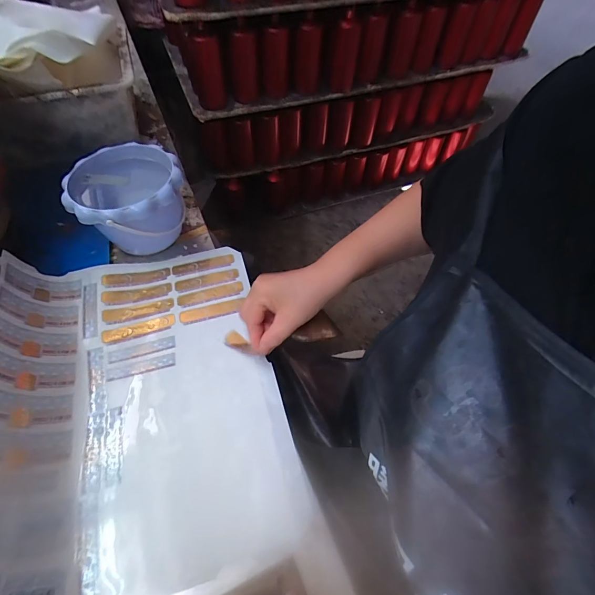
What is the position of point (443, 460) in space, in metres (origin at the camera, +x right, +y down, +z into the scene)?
(0.097, 0.109, 0.228)

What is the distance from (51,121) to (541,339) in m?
0.74

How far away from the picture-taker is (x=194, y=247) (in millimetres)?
543

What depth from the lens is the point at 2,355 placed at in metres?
0.37

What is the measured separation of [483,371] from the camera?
8.74 inches

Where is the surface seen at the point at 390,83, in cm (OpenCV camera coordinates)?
(29.4, -67.7, 108.3)

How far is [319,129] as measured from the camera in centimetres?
119.6

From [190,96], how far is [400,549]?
1160 millimetres

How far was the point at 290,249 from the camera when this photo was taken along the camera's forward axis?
1.31 metres

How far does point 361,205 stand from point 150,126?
36.53 inches

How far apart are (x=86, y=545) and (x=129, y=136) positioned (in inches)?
25.51

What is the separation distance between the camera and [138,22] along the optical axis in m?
1.44

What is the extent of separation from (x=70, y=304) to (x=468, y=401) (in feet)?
1.62

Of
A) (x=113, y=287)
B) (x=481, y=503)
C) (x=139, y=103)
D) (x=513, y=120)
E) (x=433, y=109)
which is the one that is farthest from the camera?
(x=433, y=109)

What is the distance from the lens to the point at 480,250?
0.25 m

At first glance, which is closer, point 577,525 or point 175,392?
point 577,525

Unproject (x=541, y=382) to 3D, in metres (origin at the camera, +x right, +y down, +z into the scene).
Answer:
(0.134, 0.047, 0.187)

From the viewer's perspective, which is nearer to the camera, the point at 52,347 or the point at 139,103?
the point at 52,347

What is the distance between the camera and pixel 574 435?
172mm

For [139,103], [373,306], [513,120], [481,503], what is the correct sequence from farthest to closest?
[373,306], [139,103], [513,120], [481,503]

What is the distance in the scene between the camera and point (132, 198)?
53.8 cm

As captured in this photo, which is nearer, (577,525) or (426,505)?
(577,525)

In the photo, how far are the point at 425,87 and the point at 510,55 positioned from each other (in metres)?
0.32
